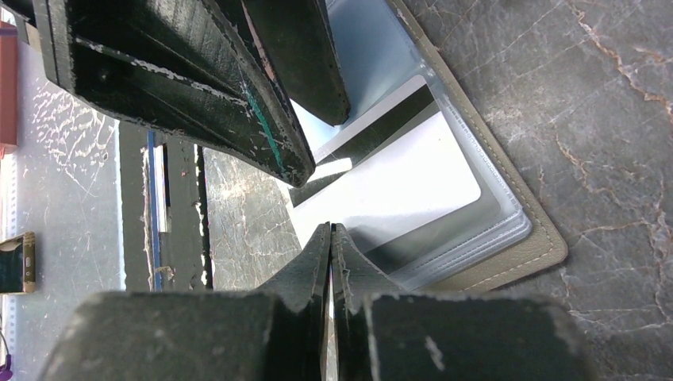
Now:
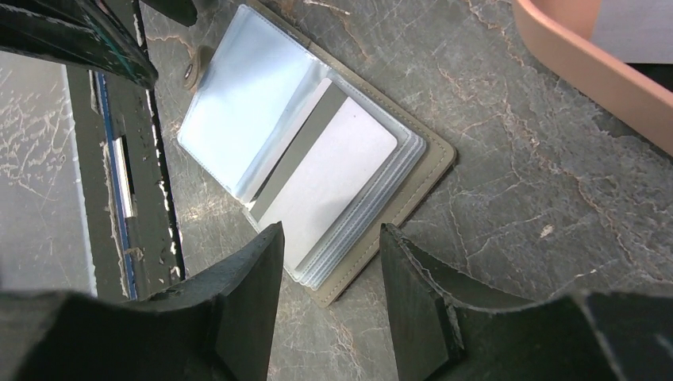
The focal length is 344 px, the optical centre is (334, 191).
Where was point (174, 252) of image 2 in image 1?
[204, 281]
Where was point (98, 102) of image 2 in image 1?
hidden
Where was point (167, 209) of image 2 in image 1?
[202, 235]
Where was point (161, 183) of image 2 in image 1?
[198, 205]
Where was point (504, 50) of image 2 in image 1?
[667, 134]
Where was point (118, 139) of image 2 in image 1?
[159, 147]
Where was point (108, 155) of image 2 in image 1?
[147, 162]
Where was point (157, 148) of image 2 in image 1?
[197, 165]
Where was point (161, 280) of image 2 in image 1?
hidden
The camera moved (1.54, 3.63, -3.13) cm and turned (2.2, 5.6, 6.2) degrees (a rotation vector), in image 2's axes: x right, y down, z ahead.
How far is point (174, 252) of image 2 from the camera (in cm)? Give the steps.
In image 1: (204, 281)
Lens distortion: small
Corrected for the turn = (204, 281) rotated by (-2.2, -5.6, -6.2) degrees = (174, 316)
Disparity in y = 316 - 252 = 64 px
Pixels from centre = 316 - 191 = 125 px
Depth = (focal length * move down - pixels from centre * move ahead) / disparity = (344 * 3.63 - 125 * (-3.13)) / 64 = (1248.72 - (-391.25)) / 64 = 1639.97 / 64 = 25.6 cm
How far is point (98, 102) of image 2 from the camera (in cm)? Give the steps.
In image 1: hidden, so can't triangulate
Estimated depth: about 30.3 cm
